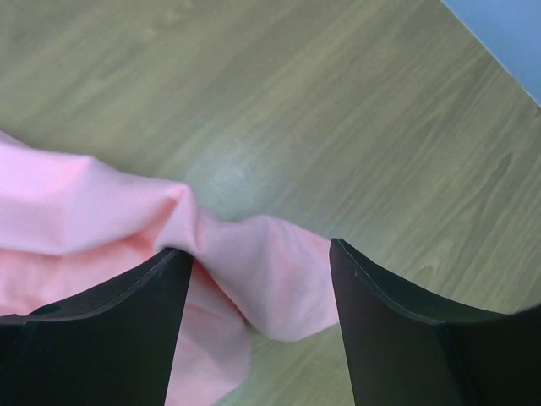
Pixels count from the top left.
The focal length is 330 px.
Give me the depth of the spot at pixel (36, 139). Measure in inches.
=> About 9.0 inches.
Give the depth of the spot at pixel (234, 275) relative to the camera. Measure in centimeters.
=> About 20.9 centimeters.
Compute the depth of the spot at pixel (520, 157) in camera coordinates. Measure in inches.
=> About 11.9 inches.
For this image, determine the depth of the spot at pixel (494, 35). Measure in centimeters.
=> About 34.0 centimeters.
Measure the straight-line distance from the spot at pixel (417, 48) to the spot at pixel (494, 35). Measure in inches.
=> About 4.4 inches.
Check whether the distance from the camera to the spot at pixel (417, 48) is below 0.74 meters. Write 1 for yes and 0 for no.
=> 1
